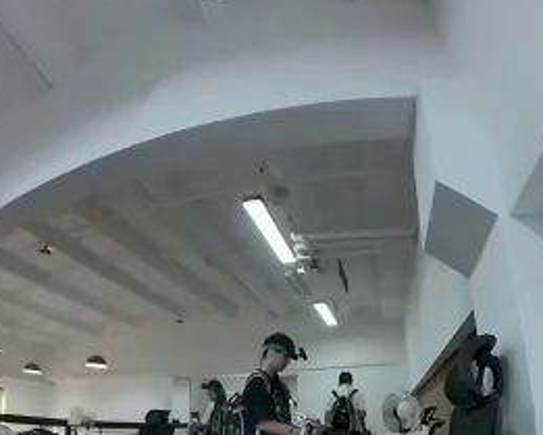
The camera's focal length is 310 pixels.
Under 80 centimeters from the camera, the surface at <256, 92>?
no
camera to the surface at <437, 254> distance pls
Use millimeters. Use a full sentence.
From the viewpoint of this photo, the surface at <437, 254> is 1056 millimeters away.
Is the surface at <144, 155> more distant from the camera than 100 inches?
no
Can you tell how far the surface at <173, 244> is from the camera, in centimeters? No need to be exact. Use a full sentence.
The surface at <173, 244> sits 464 centimeters from the camera.
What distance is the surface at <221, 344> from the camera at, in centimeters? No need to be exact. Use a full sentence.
In this image, the depth of the surface at <221, 344> is roughly 522 centimeters.
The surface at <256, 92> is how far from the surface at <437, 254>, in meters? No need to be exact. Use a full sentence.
The straight-line distance between the surface at <437, 254> and the surface at <256, 92> is 1.03 meters.
